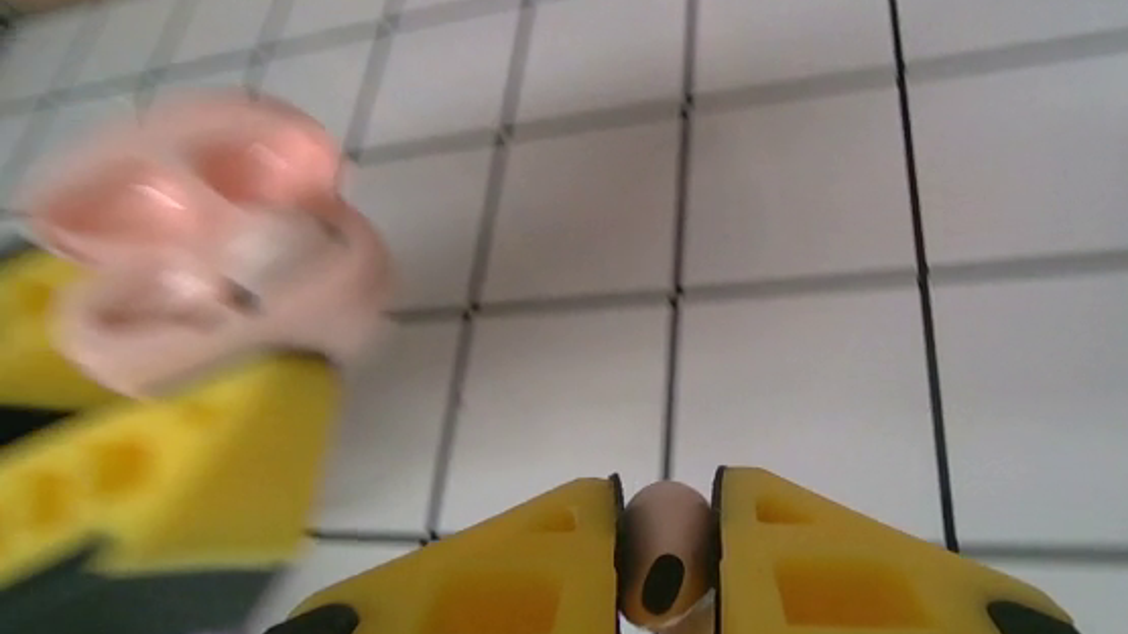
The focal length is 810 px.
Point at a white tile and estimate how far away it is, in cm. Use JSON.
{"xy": [1104, 419], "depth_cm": 26.5}
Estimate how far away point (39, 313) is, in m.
0.143
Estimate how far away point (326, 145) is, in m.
0.132
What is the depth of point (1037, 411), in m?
0.273
